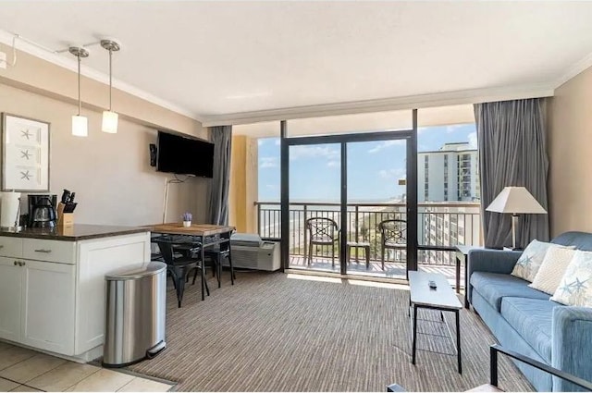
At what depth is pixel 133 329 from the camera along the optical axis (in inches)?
81.2

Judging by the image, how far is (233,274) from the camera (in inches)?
164

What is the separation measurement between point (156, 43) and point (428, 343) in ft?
11.1

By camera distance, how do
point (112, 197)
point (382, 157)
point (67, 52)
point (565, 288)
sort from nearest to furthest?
1. point (565, 288)
2. point (67, 52)
3. point (112, 197)
4. point (382, 157)

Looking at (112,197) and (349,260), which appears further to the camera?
(349,260)

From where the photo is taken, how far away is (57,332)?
6.57 ft

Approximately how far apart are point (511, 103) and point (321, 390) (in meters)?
3.78

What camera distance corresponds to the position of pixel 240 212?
570 centimetres

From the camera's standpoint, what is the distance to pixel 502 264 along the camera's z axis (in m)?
2.80

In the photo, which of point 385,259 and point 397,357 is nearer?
point 397,357

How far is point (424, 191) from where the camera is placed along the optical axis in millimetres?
4164

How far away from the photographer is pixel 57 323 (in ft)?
6.57

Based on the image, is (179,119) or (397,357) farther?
(179,119)

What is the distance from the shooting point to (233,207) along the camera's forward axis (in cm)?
566

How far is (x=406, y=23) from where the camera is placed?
2.17 m

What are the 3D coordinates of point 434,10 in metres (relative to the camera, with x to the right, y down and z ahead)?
(0.96, -1.29, 2.01)

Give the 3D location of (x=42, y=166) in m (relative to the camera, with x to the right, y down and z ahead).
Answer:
(-2.43, -0.28, 2.77)

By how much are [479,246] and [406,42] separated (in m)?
2.96

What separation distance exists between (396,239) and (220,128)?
11.1 ft

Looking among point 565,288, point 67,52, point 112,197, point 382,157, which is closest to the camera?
point 565,288

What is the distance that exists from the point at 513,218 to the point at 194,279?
13.0ft

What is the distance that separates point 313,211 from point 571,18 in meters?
3.60

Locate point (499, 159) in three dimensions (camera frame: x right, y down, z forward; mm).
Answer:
(2469, -450, 3521)
